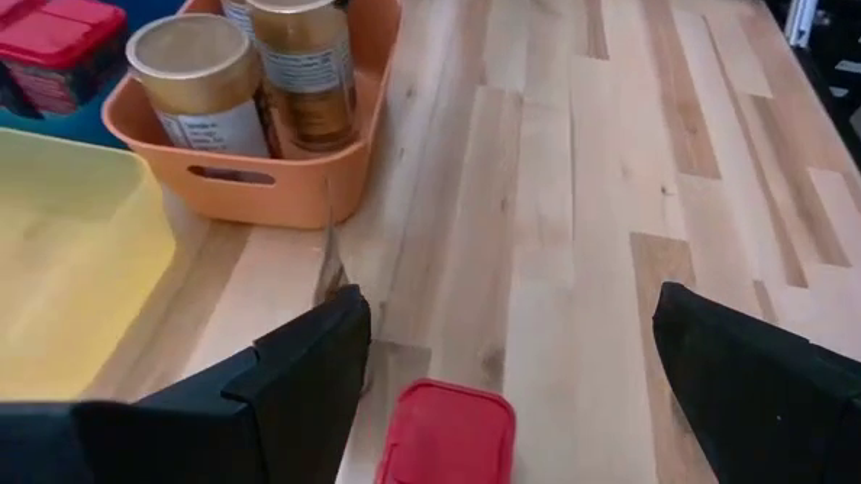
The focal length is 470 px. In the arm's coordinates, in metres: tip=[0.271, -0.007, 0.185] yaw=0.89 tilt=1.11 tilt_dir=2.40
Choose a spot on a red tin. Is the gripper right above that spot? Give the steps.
Red tin: pixel (447, 434)
Where the gripper would land: (467, 445)
Gap right in the picture ≈ -0.008 m
Gap up in the picture ≈ 0.004 m
Picture right, in the arm's axes = (cos(yaw), sin(yaw)) = (cos(0.89), sin(0.89)) = (0.629, 0.777)
Picture up, in the arm's axes = (-sin(yaw), cos(yaw)) = (-0.777, 0.629)
Move = gap right * picture right + gap up * picture up = -0.008 * (0.629, 0.777) + 0.004 * (-0.777, 0.629) = (-0.008, -0.004) m
Goal = tip + move = (0.271, -0.007) + (-0.008, -0.004) = (0.263, -0.011) m
Length of the move = sqrt((-0.008)^2 + (-0.004)^2) = 0.009 m
Lined up (within 0.02 m)? 0.009 < 0.02, so yes
